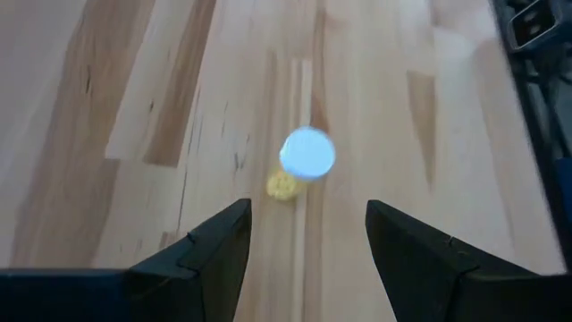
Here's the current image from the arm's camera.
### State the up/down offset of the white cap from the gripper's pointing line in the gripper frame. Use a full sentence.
Relative to where the jaws point in the wrist view, the white cap is 0.5 inches up.

